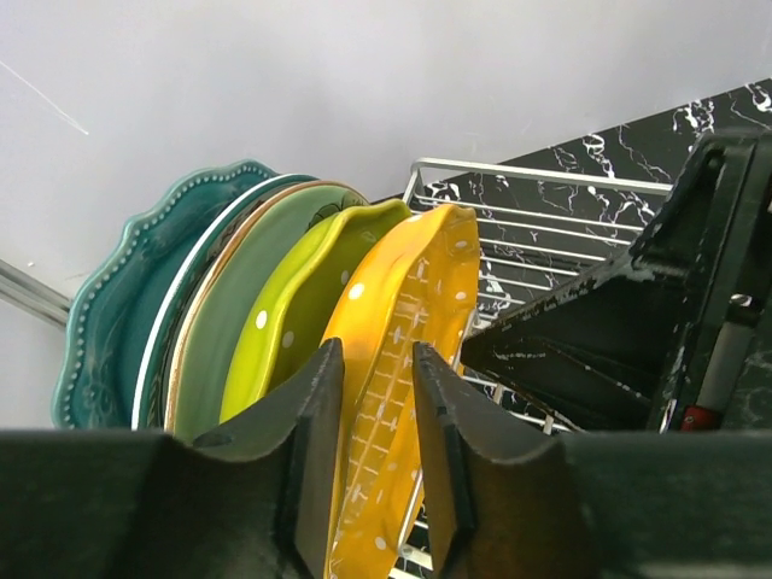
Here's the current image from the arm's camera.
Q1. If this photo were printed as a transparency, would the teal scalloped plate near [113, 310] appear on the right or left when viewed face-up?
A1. left

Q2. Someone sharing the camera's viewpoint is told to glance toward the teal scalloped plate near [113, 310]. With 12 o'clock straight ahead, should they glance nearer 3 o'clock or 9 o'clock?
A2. 9 o'clock

